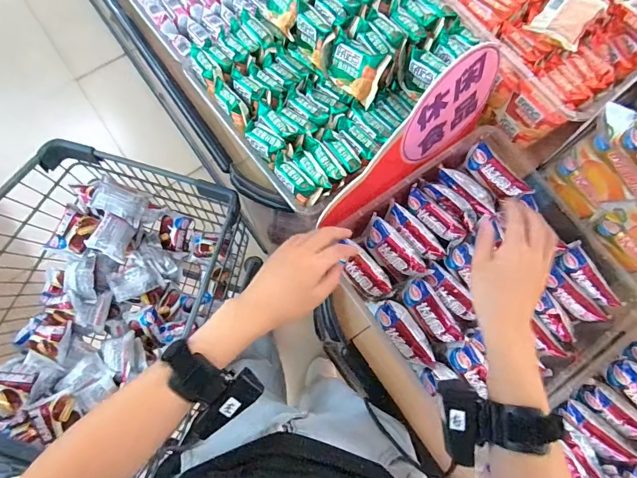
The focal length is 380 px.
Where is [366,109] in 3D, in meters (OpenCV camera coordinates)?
(0.060, -0.162, 0.470)

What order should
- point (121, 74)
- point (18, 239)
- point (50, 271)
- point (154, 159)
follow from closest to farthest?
point (18, 239)
point (50, 271)
point (121, 74)
point (154, 159)

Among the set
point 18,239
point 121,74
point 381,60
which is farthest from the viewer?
point 121,74

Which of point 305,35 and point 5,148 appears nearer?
point 305,35

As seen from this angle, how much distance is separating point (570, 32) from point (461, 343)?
387mm

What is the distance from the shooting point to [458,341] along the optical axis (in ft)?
1.459

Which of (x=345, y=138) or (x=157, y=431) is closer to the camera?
(x=157, y=431)

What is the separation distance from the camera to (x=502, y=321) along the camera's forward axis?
35.7 centimetres

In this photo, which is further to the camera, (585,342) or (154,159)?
(154,159)

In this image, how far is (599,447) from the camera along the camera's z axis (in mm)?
442

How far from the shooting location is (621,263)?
0.487 meters

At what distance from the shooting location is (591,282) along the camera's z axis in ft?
1.582

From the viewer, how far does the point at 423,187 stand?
506mm

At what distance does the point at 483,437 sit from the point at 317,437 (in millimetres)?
163

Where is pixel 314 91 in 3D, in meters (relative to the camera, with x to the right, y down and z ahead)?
(-0.006, -0.191, 0.488)

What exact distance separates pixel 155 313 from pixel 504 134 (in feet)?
2.343

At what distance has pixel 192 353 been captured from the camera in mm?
332

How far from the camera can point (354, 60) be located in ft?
1.463

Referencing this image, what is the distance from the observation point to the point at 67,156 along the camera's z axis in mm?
709

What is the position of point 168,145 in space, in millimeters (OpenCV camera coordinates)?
(-735, -457, 1839)

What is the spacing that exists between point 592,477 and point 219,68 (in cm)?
66.7

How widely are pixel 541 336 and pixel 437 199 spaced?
0.213 metres

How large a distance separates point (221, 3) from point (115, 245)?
0.483 m
